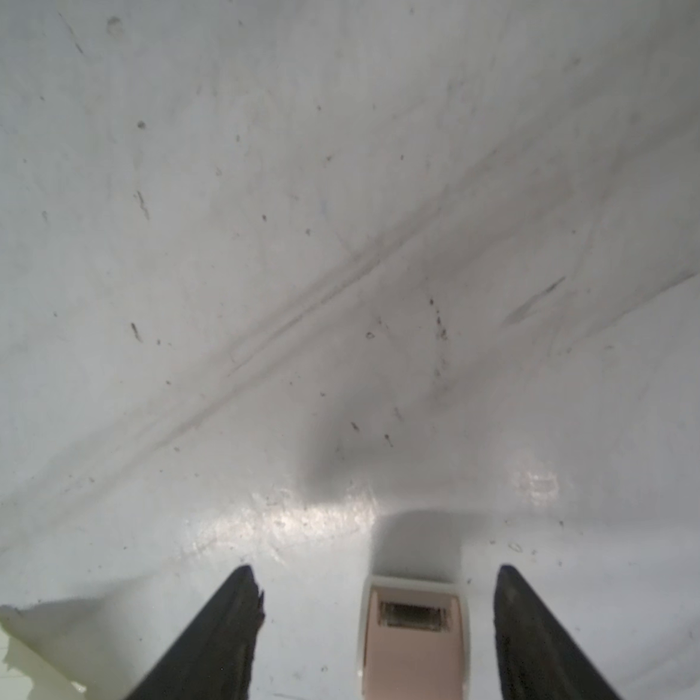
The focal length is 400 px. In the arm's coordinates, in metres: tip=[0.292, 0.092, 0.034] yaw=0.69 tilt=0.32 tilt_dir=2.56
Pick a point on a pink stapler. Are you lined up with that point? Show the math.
Pink stapler: pixel (412, 646)
Where the gripper would land: (385, 533)
Gap right in the image ≈ 0.009 m
Gap up in the image ≈ -0.015 m
Image right, in the arm's axes = (cos(yaw), sin(yaw)) = (cos(0.69), sin(0.69)) = (0.771, 0.637)
Image up, in the arm's axes = (-sin(yaw), cos(yaw)) = (-0.637, 0.771)
Move = gap right × image right + gap up × image up = 0.009 × (0.771, 0.637) + (-0.015) × (-0.637, 0.771) = (0.016, -0.006) m
Goal = tip + move = (0.292, 0.092) + (0.016, -0.006) = (0.308, 0.086) m
Length of the move = √(0.016² + (-0.006)²) = 0.017 m
Lined up (within 0.02 m)? 0.017 < 0.02, so yes
